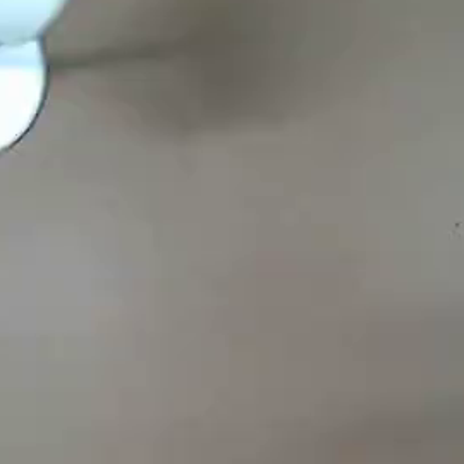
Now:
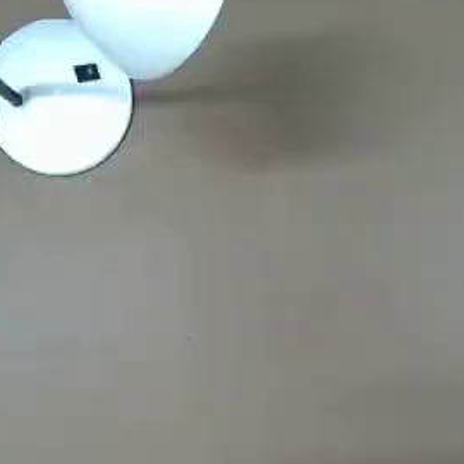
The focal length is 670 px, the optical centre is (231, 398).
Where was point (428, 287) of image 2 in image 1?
[386, 257]
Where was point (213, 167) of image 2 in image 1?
[140, 138]
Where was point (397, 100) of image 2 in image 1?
[340, 48]
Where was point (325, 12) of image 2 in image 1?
out of view
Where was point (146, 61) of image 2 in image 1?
[3, 22]
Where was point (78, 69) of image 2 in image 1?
out of view
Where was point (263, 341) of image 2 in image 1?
[209, 327]
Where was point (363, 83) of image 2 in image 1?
[300, 31]
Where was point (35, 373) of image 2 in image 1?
out of view
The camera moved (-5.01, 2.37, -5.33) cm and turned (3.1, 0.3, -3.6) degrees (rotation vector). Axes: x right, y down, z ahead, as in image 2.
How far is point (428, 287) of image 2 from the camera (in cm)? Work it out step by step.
In image 1: (386, 257)
Lens distortion: small
Corrected for the turn = (386, 257) rotated by (-3.1, -0.3, 3.6) degrees = (388, 304)
Parallax in x = 388 − 428 = -40 px
Pixels from centre = 388 − 231 = 157 px
Depth = (focal length × move right − pixels from centre × move ahead) ÷ parallax = (670 × (-5.01) − 157 × (-5.33)) ÷ (-40) = (-3356.7 − (-836.81)) ÷ (-40) = -2519.89 ÷ (-40) = 63.0 cm
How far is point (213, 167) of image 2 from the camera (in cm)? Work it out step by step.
In image 1: (140, 138)
Lens distortion: small
Corrected for the turn = (140, 138) rotated by (-3.1, -0.3, 3.6) degrees = (153, 174)
Parallax in x = 153 − 213 = -60 px
Pixels from centre = 153 − 231 = -78 px
Depth = (focal length × move right − pixels from centre × move ahead) ÷ parallax = (670 × (-5.01) − (-78) × (-5.33)) ÷ (-60) = (-3356.7 − 415.74) ÷ (-60) = -3772.44 ÷ (-60) = 62.9 cm
